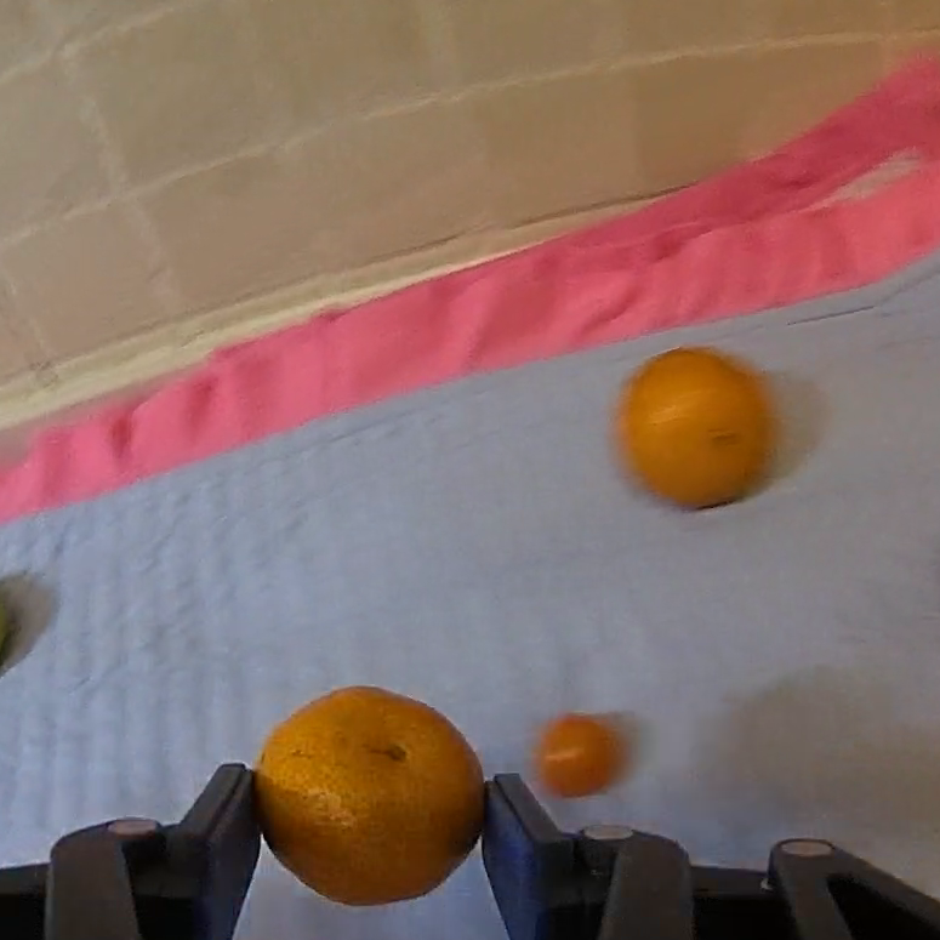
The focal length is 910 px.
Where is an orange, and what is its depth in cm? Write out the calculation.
Location: (365, 784)
Endpoints: (291, 872), (446, 718)
Size in the image = sqrt((446 - 291)^2 + (872 - 718)^2) = 218 px
True size ≈ 3.1 cm
Distance from the camera = focal length * true size / size in the image = 910 * 3.1 / 218 = 12.9 cm
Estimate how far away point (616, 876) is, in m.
0.084
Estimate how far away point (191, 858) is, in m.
0.099
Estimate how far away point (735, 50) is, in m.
0.333
